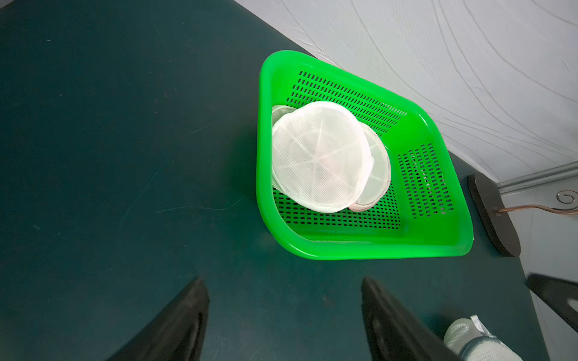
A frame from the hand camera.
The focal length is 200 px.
Input: How long is a straight line from the fingertips to the green basket seen at (418, 223)? A rough figure will do.
Output: 15 inches.
